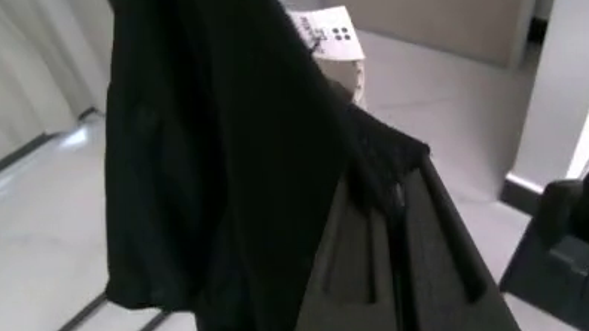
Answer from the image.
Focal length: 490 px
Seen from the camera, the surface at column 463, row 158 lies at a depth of 1.35 meters.
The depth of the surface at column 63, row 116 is 1.63 meters.
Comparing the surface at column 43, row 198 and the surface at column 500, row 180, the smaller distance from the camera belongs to the surface at column 500, row 180.
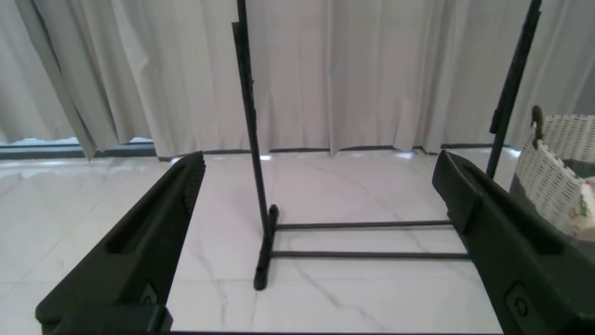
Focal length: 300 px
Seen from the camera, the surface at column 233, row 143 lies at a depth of 1.74 meters.
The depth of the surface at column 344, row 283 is 0.95 meters.
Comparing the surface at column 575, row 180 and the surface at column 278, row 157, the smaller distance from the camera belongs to the surface at column 575, row 180.
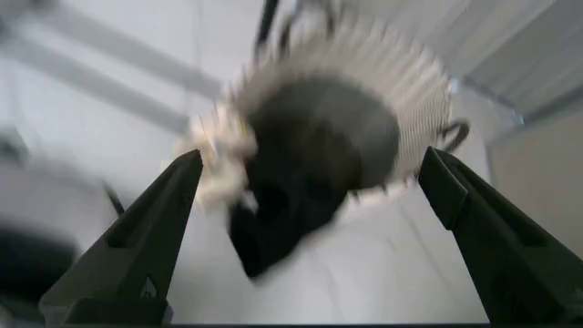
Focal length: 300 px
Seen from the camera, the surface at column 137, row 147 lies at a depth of 0.79 meters.
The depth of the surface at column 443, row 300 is 0.89 meters.
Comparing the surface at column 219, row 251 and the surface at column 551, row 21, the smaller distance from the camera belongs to the surface at column 219, row 251.
